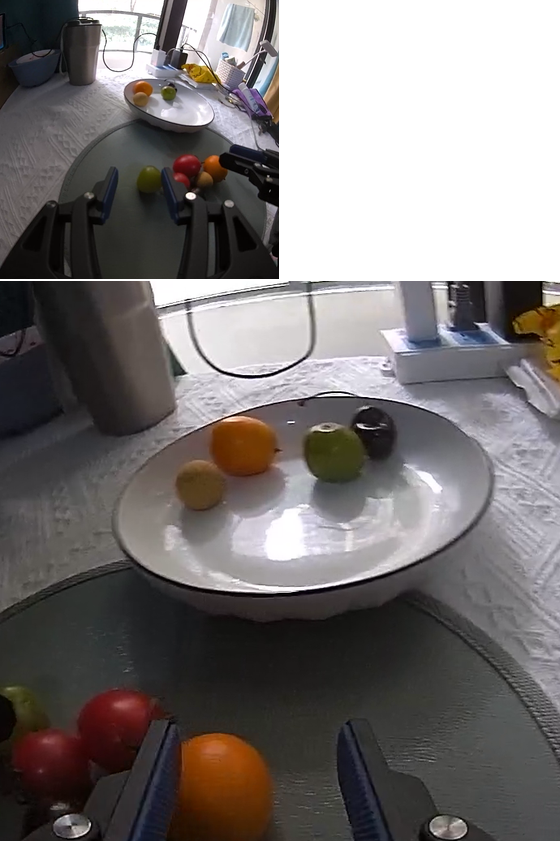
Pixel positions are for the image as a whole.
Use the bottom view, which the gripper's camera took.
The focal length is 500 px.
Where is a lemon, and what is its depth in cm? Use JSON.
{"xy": [201, 483], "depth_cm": 24.9}
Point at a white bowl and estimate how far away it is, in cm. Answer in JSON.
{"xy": [185, 550], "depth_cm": 23.5}
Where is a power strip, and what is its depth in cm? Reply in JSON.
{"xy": [445, 352], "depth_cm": 32.7}
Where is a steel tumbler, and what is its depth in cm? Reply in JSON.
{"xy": [104, 332], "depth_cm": 31.2}
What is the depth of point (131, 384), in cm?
34.8
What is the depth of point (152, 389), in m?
0.359
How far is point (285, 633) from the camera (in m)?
0.198
